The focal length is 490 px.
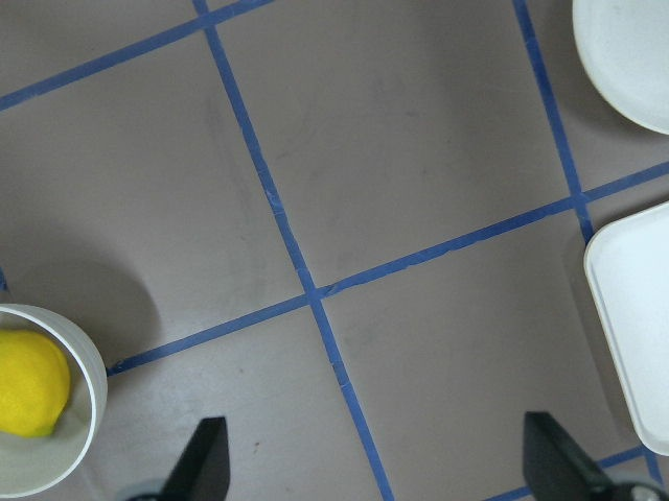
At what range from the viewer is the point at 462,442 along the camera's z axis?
17.12 inches

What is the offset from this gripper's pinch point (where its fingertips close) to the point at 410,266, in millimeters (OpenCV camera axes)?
(51, -46, 249)

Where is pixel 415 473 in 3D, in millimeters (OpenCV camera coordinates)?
(72, 201, 439)

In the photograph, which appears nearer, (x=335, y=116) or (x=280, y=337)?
(x=335, y=116)

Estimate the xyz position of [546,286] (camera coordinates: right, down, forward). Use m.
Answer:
(0.179, 0.029, 0.414)

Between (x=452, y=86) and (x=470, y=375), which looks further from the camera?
(x=470, y=375)

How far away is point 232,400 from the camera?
426 mm

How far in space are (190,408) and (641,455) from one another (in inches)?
16.10

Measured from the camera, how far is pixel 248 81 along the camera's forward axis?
0.39m

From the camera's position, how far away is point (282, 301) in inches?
16.26

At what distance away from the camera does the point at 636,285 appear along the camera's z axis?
1.348 feet

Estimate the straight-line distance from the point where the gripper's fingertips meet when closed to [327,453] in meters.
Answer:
0.30

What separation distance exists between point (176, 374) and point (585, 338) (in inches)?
14.09

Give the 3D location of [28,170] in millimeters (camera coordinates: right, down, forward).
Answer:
(-250, -67, 394)

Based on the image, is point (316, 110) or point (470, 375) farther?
point (470, 375)

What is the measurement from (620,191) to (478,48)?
167 millimetres

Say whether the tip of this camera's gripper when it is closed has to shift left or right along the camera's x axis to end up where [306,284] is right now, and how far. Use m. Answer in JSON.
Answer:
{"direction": "left", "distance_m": 0.037}

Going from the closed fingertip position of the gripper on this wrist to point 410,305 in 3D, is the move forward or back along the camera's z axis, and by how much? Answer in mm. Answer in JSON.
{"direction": "forward", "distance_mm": 254}

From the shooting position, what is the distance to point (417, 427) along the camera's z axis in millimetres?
432

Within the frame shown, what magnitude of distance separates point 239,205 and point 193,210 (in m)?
0.04

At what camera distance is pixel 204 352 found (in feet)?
1.38

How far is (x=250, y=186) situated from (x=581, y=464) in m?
0.33

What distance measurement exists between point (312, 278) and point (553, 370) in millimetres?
227

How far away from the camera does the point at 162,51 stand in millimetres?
380

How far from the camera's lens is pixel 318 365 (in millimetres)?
422
